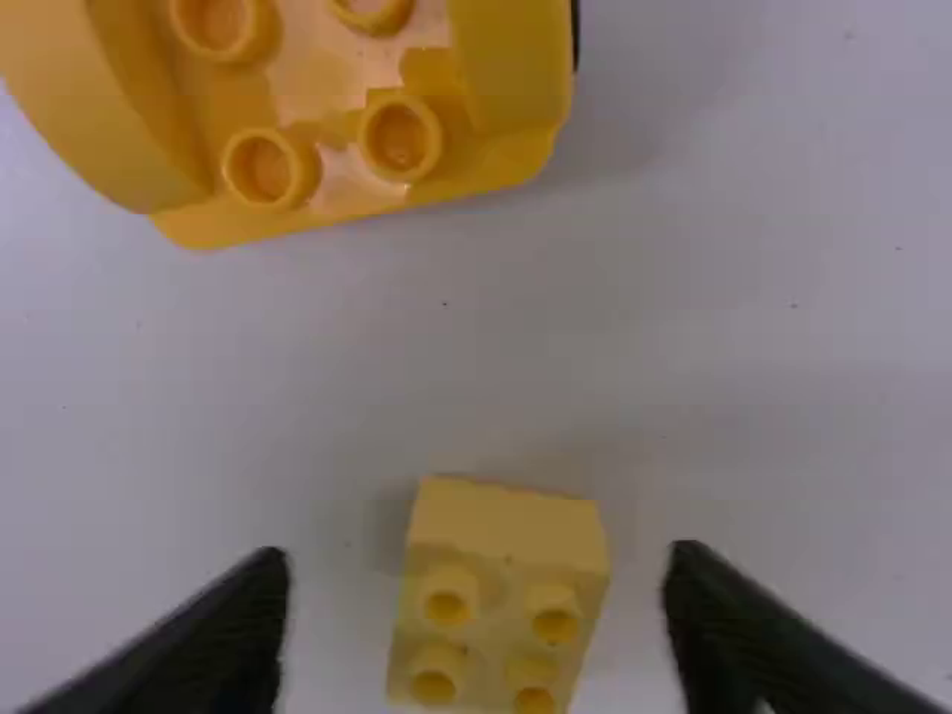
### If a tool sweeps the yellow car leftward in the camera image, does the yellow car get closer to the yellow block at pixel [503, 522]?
No.

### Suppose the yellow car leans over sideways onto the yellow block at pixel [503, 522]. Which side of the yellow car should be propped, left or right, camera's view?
Right.

